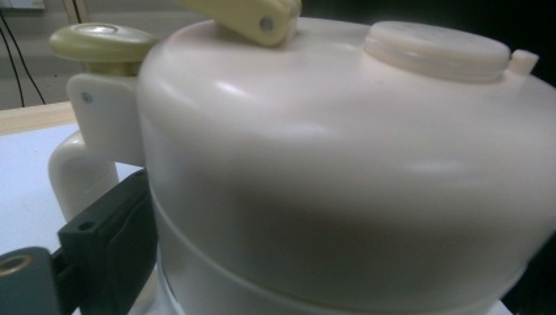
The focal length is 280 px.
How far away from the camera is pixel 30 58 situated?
100.0cm

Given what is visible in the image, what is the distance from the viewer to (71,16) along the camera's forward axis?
40.81 inches

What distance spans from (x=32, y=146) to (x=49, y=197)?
2.43 inches

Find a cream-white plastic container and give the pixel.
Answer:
[341, 164]

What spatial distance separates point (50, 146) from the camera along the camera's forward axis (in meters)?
0.195

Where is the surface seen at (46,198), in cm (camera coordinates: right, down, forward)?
(-12.7, 2.3, 15.6)

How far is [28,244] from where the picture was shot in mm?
131

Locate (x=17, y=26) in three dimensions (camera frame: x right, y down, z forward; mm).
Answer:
(-869, -436, 948)

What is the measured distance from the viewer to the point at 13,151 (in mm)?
186

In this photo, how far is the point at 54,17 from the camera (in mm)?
1004

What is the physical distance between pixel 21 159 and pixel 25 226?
6.5 centimetres

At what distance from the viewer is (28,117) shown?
0.880ft

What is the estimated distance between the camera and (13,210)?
0.147 m

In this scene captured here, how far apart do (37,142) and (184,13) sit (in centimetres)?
129.5

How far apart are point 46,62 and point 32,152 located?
3.750 feet
